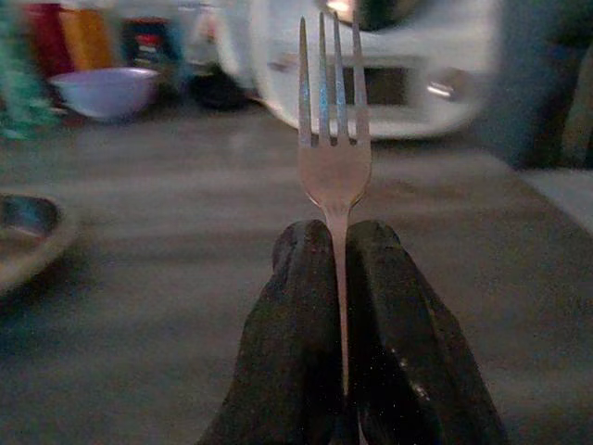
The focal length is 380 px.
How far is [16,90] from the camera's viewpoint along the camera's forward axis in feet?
1.525

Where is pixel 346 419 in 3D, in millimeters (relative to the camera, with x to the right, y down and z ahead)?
(9, 37, 69)

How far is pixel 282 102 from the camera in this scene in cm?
42.5

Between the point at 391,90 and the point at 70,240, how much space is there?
33.5cm

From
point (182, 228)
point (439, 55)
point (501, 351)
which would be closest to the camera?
point (501, 351)

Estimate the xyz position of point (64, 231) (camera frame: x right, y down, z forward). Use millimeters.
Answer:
(-142, 9, 228)

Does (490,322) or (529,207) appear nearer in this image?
(490,322)

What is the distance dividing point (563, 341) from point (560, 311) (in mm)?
21

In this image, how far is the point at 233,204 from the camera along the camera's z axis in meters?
0.302

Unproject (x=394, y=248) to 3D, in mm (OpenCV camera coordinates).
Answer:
(21, 7, 80)

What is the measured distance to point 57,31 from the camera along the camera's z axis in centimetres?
58.6

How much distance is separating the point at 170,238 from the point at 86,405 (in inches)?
4.91

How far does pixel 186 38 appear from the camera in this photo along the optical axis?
0.633 meters

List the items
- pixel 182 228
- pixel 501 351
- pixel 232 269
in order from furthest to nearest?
pixel 182 228 → pixel 232 269 → pixel 501 351

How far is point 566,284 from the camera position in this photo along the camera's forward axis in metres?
0.200

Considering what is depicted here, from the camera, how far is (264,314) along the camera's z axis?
0.066 m

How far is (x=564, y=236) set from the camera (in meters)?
0.240

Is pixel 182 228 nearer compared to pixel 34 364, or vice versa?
pixel 34 364

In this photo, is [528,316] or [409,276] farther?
[528,316]

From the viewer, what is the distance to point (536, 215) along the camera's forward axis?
0.266 meters

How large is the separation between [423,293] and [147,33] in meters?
0.677

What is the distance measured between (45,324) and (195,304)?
74 mm

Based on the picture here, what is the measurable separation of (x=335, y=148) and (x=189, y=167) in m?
0.288
